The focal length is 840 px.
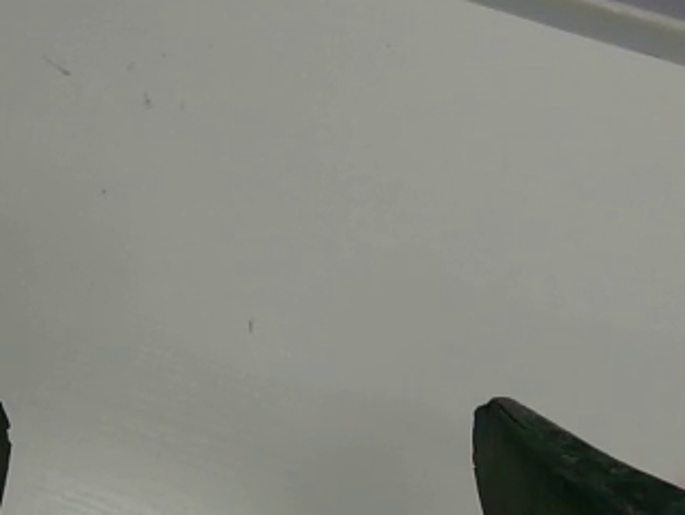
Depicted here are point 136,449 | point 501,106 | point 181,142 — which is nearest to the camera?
point 136,449

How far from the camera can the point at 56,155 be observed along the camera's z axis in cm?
44.0

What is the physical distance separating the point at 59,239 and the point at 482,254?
21.7cm

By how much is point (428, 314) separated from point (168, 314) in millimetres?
129

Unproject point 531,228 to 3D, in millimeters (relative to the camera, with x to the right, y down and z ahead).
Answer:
(99, -14, 454)

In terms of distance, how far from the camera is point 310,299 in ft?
1.376

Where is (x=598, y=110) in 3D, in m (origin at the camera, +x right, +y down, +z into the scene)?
(0.144, -0.082, 0.496)

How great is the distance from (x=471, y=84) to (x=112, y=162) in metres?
0.207

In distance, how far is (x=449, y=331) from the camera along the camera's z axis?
0.421 m

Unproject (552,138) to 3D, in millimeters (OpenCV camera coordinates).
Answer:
(116, -65, 484)

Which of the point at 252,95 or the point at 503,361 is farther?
the point at 252,95

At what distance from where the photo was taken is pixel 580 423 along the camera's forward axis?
0.407 meters

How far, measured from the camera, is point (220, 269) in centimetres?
42.1

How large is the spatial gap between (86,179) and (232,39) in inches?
4.80

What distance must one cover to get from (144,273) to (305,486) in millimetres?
132

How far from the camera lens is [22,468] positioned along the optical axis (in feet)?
1.190

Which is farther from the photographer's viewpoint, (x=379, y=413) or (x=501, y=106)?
(x=501, y=106)

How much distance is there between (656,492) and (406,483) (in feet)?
0.965

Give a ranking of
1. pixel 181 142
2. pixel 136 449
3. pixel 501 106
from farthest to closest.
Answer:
1. pixel 501 106
2. pixel 181 142
3. pixel 136 449

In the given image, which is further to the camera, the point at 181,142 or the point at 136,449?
the point at 181,142

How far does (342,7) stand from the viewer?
510mm

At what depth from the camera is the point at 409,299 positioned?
0.426 meters

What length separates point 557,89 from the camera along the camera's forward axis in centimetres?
50.0
